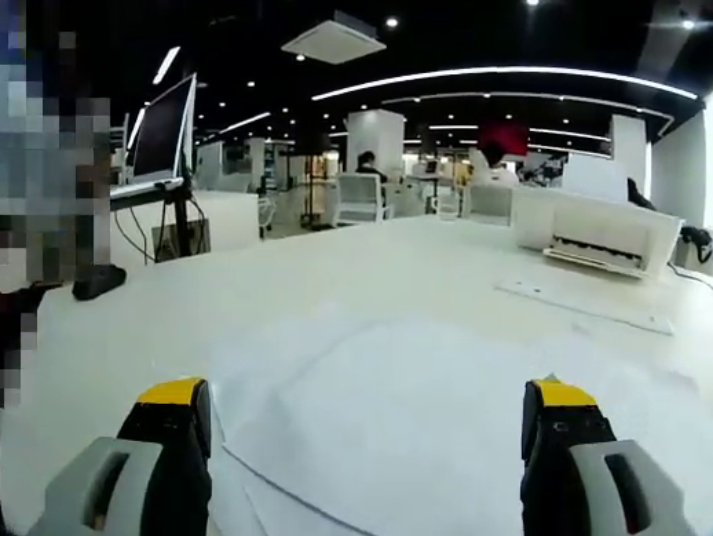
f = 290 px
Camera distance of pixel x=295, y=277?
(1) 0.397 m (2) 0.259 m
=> 1
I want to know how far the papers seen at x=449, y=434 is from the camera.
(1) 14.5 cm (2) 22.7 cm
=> 1
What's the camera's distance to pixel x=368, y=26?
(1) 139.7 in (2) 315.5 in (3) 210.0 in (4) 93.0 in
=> 4
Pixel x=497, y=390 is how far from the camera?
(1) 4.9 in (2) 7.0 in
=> 2
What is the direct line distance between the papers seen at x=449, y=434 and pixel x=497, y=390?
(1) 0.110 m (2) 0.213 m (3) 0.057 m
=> 3
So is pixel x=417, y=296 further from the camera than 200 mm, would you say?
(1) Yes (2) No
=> 1
